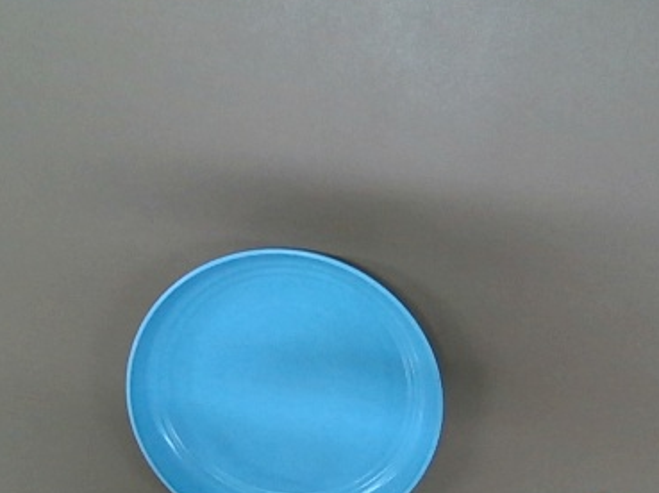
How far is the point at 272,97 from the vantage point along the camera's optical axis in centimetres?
41.2

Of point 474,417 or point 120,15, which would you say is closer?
point 120,15

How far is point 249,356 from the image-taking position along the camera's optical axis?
440 millimetres

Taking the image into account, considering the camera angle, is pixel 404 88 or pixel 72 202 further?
pixel 72 202

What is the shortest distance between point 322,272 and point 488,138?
0.411 ft

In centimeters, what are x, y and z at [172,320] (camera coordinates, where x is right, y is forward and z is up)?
(-9.7, 43.1, -4.6)

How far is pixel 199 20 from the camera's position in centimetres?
40.8

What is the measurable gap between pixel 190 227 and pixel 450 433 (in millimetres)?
213

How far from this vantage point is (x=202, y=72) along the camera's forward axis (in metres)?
0.414

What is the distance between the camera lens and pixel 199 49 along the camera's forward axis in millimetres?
411

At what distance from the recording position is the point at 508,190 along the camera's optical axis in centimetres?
40.9

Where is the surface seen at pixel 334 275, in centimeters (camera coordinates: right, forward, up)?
(0.3, 41.8, -1.8)

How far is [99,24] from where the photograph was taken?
414 mm

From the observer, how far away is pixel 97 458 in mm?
474

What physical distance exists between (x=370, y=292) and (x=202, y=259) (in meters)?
0.108

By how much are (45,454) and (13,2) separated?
29.2 cm

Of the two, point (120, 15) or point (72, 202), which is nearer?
point (120, 15)

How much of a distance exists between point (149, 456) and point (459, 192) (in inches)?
10.09

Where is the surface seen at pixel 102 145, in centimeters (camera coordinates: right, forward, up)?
(-13.7, 42.8, 6.0)

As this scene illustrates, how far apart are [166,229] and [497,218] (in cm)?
20.2

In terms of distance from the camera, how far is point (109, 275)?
44.5 cm
